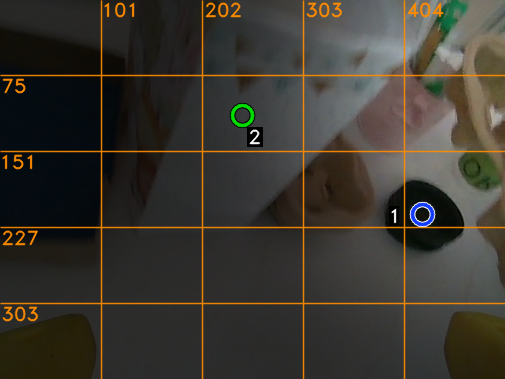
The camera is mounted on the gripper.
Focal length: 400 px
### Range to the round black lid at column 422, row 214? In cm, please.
49.0 centimetres

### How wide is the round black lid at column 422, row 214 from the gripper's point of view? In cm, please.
8.4 centimetres

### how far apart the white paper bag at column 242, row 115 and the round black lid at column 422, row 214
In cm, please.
32.8 centimetres

